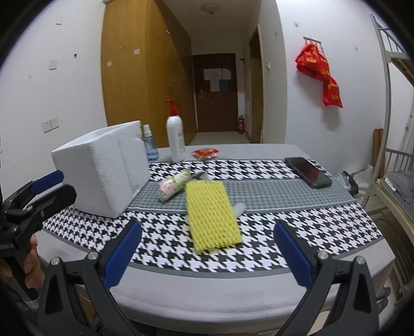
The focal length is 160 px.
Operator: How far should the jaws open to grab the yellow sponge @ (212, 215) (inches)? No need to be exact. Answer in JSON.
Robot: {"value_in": 3}
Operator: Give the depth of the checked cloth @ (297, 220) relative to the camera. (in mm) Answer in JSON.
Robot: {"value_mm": 246}
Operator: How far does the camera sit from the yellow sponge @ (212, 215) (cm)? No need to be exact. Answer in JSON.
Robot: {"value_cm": 23}
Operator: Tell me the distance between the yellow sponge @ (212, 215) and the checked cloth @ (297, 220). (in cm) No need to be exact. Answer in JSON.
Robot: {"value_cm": 16}
